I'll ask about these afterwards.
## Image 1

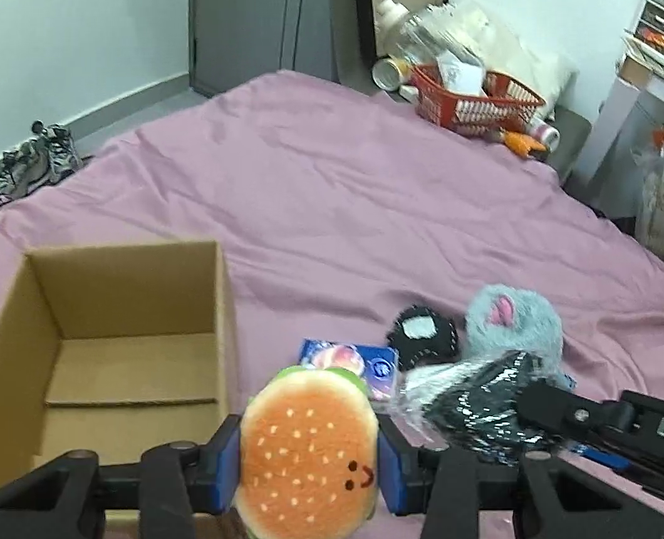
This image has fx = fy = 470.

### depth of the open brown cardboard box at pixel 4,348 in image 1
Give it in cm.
It's roughly 24.3cm from the lens.

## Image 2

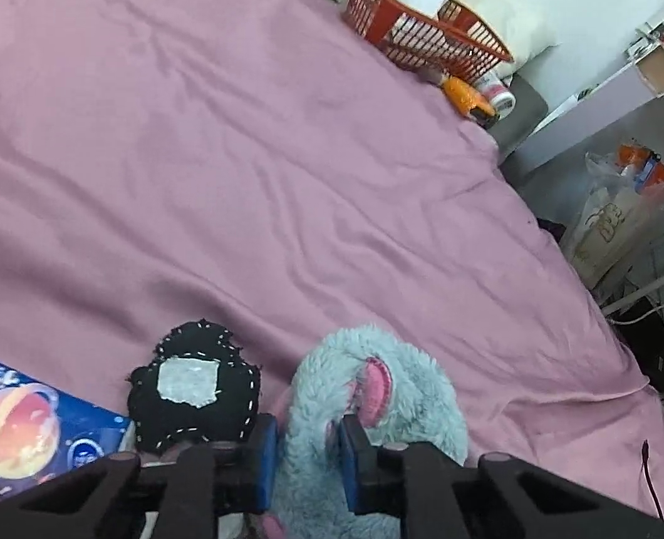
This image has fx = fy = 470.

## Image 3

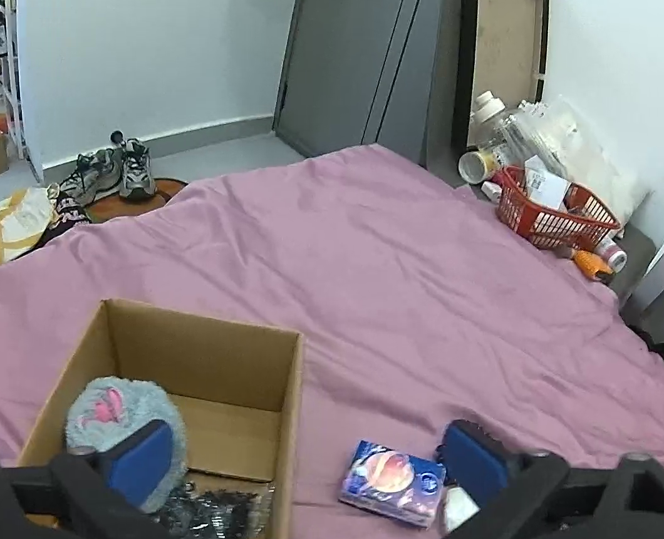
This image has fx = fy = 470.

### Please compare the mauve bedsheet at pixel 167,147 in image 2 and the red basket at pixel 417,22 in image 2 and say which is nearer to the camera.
Should be the mauve bedsheet.

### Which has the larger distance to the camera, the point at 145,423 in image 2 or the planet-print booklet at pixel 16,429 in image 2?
The point at 145,423 in image 2.

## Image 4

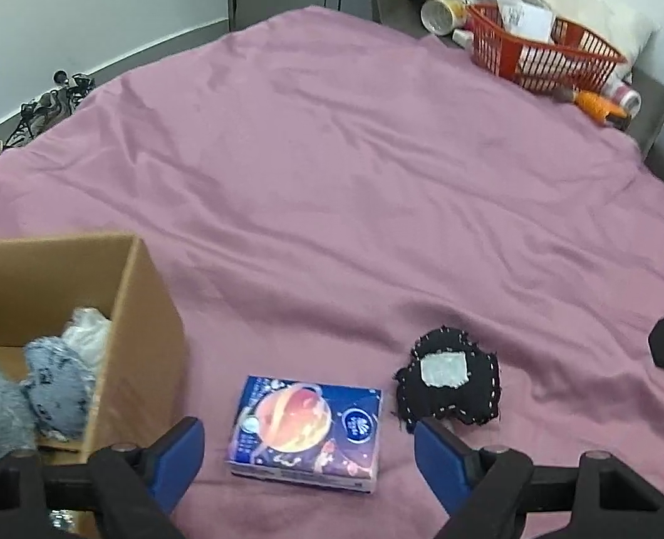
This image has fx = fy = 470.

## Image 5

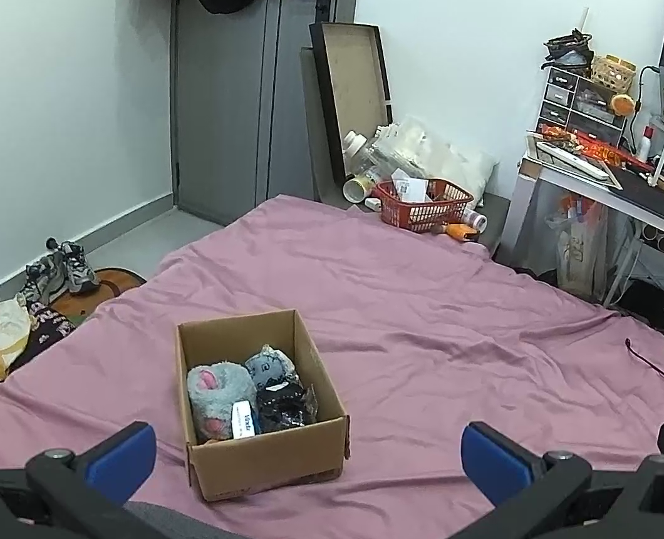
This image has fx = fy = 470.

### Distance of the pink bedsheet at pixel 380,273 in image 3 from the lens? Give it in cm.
The depth is 53.0cm.

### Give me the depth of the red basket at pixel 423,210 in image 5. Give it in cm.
98.5cm.

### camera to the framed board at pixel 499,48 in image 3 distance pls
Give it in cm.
The framed board at pixel 499,48 in image 3 sits about 85.8cm away.

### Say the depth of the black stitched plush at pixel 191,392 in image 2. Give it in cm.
About 17.2cm.

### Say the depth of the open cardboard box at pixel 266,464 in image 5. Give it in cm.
I'd estimate 40.9cm.

